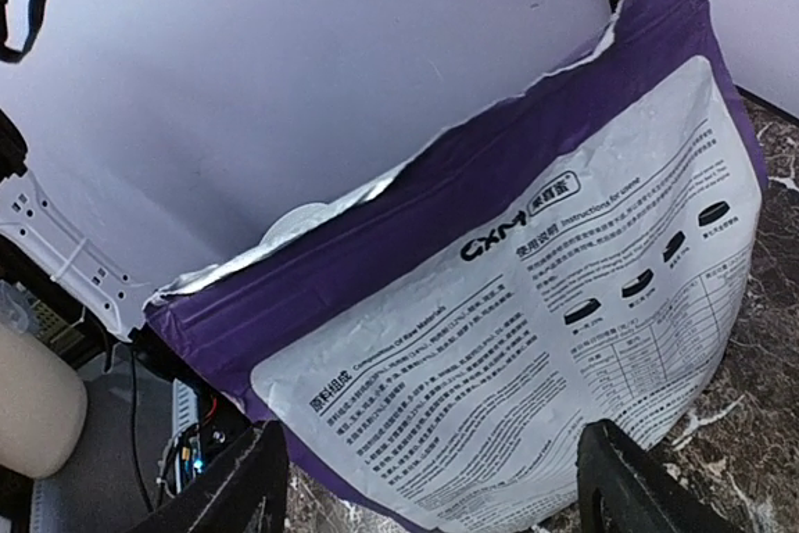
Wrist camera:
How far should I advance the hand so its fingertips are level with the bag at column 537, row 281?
9.4 centimetres

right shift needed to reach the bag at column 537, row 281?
yes

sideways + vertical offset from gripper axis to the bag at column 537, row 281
right by 4.2 centimetres; down by 2.0 centimetres

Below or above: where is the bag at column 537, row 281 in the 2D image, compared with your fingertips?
above

